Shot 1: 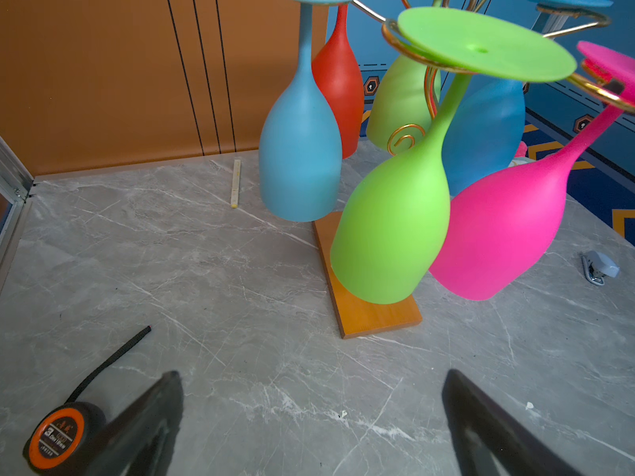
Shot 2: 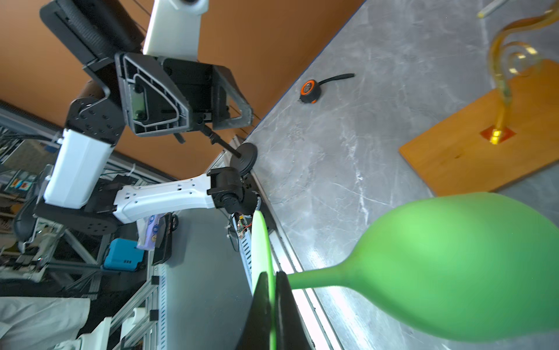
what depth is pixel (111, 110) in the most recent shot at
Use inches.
9.7

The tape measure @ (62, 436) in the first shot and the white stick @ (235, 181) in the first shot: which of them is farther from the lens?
white stick

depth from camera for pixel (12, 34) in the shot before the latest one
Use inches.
14.9

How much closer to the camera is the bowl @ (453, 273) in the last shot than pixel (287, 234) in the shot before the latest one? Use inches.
15.2

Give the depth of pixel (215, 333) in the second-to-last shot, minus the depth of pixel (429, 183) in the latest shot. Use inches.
2.5

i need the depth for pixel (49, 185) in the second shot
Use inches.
12.3

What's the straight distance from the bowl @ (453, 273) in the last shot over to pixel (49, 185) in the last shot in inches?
19.5

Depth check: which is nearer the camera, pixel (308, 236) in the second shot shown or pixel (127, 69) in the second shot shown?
pixel (127, 69) in the second shot shown

